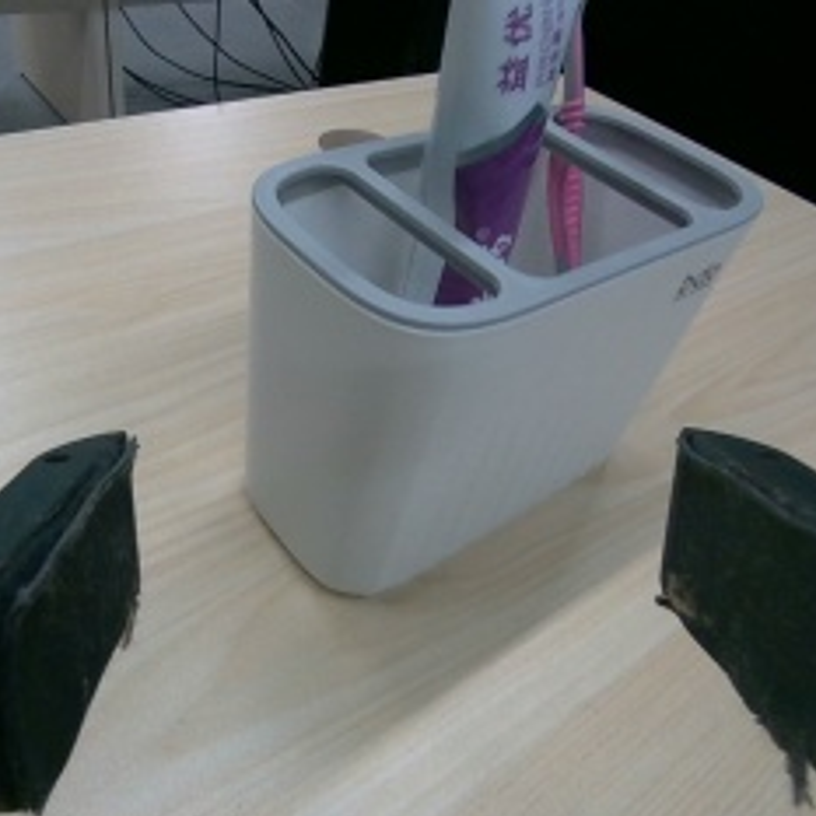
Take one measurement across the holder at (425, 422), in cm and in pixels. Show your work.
True size ≈ 13.6 cm
Edge pixels: (250, 385), (686, 323)
Apparent size = √((686 - 250)² + (385 - 323)²) = 440 px
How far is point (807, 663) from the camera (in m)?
0.07
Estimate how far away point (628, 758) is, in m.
0.22
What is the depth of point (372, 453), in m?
0.19
